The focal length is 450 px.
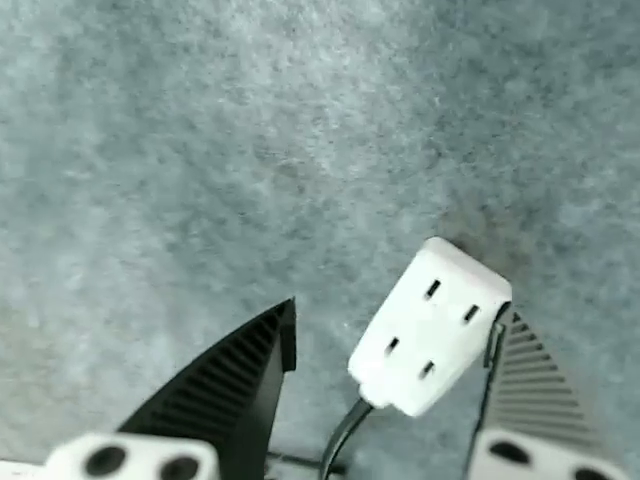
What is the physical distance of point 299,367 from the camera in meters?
0.172

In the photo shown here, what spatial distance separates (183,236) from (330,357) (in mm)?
70

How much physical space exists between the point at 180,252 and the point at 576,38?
0.141 meters

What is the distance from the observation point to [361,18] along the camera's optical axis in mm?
125

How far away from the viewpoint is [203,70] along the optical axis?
14.5 cm

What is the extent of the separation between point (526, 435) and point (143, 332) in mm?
158

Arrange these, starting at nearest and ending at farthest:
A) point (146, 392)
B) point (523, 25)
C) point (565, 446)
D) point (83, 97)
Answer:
point (565, 446), point (523, 25), point (83, 97), point (146, 392)

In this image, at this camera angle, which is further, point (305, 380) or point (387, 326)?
point (305, 380)

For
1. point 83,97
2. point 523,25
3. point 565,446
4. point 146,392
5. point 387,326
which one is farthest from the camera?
point 146,392

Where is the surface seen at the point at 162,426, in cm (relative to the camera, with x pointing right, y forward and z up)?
(-2.8, 8.1, -3.3)

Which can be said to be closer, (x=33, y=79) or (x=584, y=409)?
(x=584, y=409)

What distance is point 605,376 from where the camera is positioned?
13.7cm

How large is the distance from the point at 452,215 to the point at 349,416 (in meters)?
0.087

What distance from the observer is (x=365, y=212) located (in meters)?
0.143

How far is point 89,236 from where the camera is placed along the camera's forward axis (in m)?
0.182

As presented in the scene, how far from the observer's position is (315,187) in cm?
14.6

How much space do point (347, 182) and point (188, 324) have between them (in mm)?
90

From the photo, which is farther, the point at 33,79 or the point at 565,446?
the point at 33,79

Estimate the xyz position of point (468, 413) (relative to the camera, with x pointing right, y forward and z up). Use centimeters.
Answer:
(5.1, 15.5, -5.9)

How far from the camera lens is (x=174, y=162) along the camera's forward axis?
15.9cm

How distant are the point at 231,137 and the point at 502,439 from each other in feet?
0.383

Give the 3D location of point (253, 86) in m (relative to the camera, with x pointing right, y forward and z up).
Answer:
(-0.021, 0.142, 0.048)

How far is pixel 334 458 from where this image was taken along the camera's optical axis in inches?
7.08
